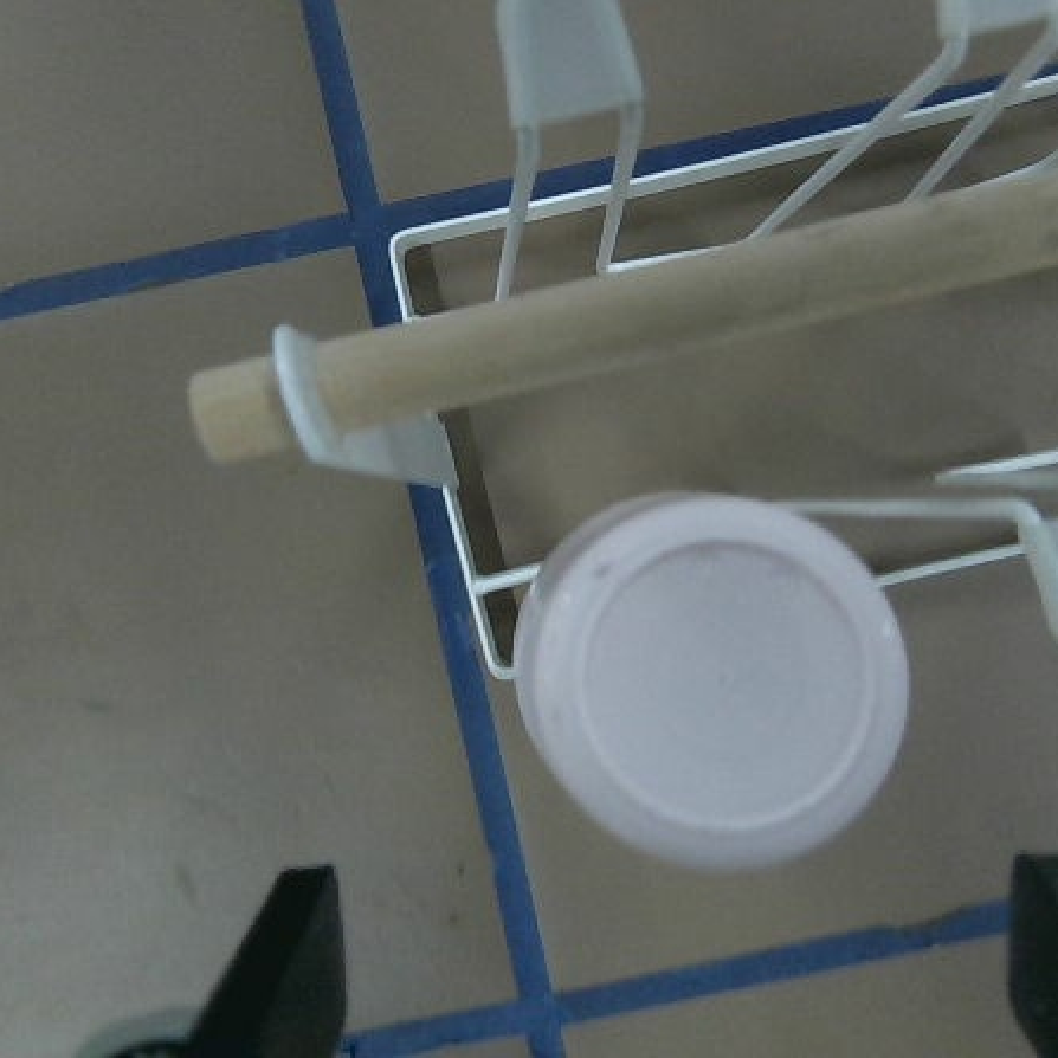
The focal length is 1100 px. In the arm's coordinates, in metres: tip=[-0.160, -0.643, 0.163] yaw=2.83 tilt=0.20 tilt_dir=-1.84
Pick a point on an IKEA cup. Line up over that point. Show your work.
IKEA cup: pixel (715, 682)
Where the gripper would land: (666, 879)
Error right in the picture ≈ 0.009 m
Error up in the picture ≈ 0.028 m
Picture right, in the arm's axes = (cos(yaw), sin(yaw)) = (cos(2.83), sin(2.83)) = (-0.952, 0.307)
Picture up, in the arm's axes = (-sin(yaw), cos(yaw)) = (-0.307, -0.952)
Move = error right × picture right + error up × picture up = 0.009 × (-0.952, 0.307) + 0.028 × (-0.307, -0.952) = (-0.017, -0.024) m
New position = tip + move = (-0.160, -0.643) + (-0.017, -0.024) = (-0.177, -0.667) m
Distance to move = √((-0.017)² + (-0.024)²) = 0.029 m
Lined up to begin with (within 0.02 m)? 0.029 ≥ 0.02, so no
